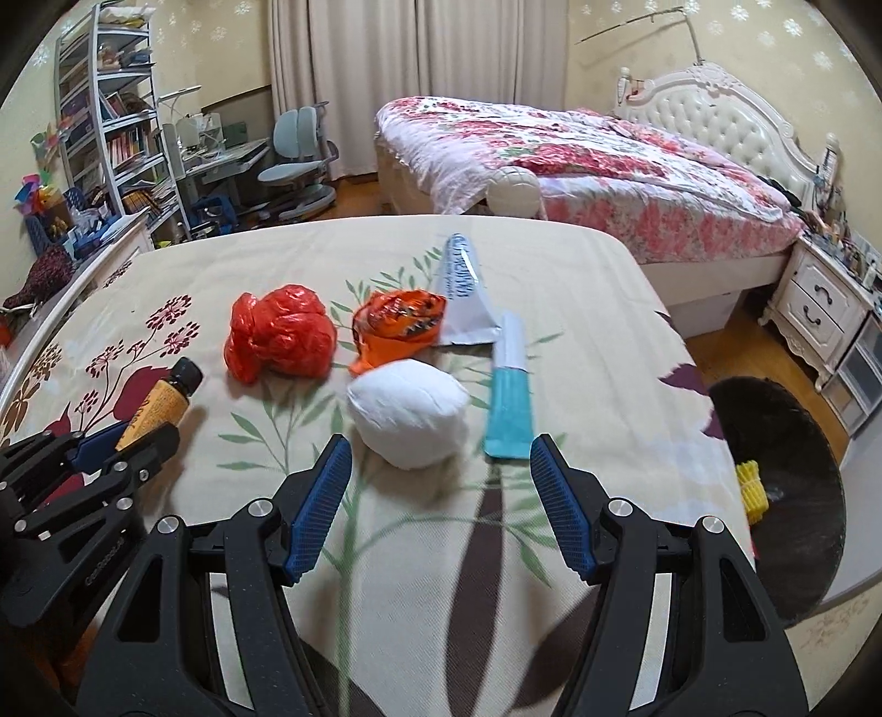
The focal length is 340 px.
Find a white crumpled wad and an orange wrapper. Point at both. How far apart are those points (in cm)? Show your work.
White crumpled wad: at (409, 416), depth ≈ 12.7 cm
Orange wrapper: at (397, 325), depth ≈ 16.8 cm
Gap across the image ≈ 3.9 cm
Depth gap = 16.8 − 12.7 = 4.1 cm
Straight-line distance = √(gap across the image² + depth gap²) = √(3.9² + 4.1²) = 5.7 cm
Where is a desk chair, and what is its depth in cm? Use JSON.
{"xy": [297, 160], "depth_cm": 203.1}
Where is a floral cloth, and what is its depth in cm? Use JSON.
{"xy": [430, 551], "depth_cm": 12.1}
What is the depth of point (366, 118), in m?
2.18
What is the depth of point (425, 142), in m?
0.82
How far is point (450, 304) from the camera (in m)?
0.21
